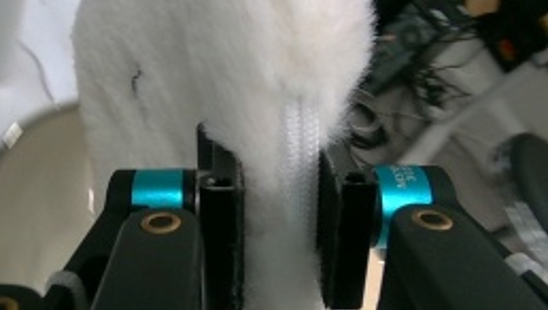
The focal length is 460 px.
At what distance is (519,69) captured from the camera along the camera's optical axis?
58.81 inches

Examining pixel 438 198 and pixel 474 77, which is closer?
pixel 438 198

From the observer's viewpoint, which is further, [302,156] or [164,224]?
[302,156]

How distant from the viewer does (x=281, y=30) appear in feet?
0.336

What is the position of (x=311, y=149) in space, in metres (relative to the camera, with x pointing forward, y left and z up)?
(0.102, -0.008, 0.001)

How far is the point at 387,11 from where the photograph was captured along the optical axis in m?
1.515

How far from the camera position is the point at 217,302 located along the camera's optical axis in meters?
0.094

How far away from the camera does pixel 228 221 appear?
8.8cm

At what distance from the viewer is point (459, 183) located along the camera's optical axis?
1.643 m

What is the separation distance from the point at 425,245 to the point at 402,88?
5.881 ft

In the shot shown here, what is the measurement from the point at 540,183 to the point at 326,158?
2.811 ft

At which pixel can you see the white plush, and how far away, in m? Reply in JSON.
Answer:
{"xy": [230, 52], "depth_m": 0.102}

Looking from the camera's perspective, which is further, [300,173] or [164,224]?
[300,173]

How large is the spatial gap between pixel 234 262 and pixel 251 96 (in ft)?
0.116

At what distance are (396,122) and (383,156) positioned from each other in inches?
7.91

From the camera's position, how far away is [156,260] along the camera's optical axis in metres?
0.065

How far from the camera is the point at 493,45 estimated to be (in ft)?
7.867

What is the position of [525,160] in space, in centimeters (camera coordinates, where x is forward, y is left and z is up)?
(85.1, -44.0, -1.1)
